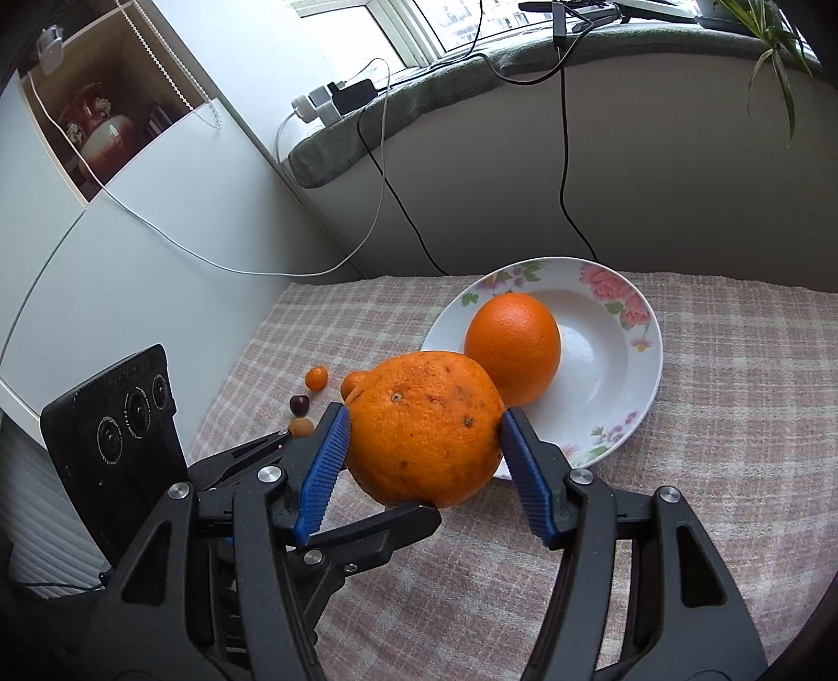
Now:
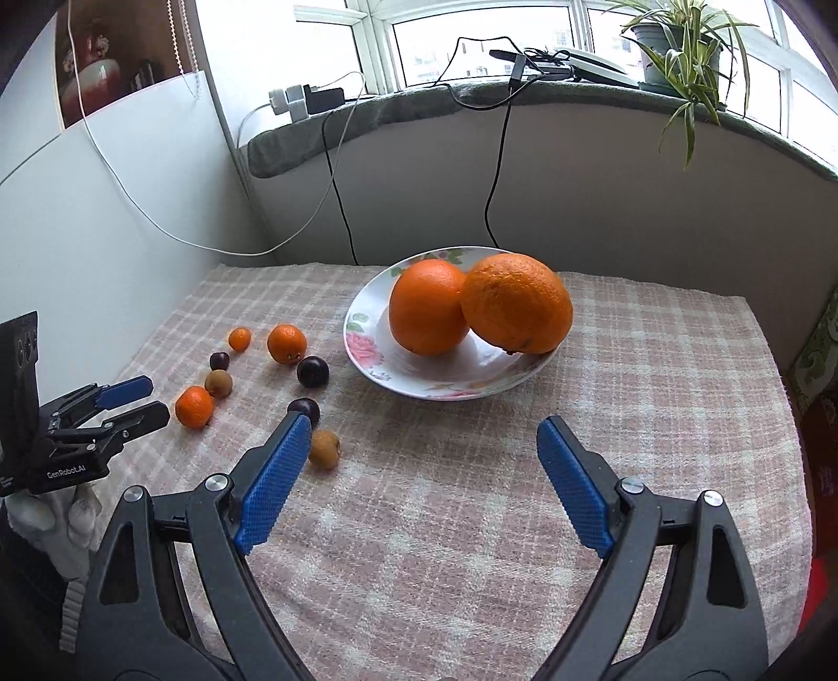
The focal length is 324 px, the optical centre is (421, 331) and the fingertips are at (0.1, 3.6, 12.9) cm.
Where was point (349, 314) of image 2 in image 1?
[425, 345]
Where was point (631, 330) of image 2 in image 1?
[732, 356]
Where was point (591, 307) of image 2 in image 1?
[689, 325]
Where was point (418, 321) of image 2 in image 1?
[496, 375]
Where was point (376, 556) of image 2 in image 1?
[447, 614]
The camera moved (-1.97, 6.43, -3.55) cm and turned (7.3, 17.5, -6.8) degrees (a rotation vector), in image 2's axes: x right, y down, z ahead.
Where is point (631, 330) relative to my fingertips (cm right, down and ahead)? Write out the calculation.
Same point in image 1: (732, 356)
Lens distortion: too large to triangulate
Depth by eye ≈ 23.8 cm
Right of the camera ≈ 18.2 cm
Down from the camera ≈ -0.1 cm
From the fingertips = (right, down, depth) − fingertips = (18.2, -0.1, 23.8) − (0.1, 3.6, 12.9) = (18.1, -3.7, 10.9) cm
Between the fingers? no
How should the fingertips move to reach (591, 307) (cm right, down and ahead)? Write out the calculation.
Same point in image 1: (689, 325)
Lens distortion: too large to triangulate
Depth by eye ≈ 26.9 cm
Right of the camera ≈ 15.7 cm
Down from the camera ≈ -2.2 cm
From the fingertips = (right, down, depth) − fingertips = (15.7, -2.2, 26.9) − (0.1, 3.6, 12.9) = (15.6, -5.8, 14.0) cm
Between the fingers? no
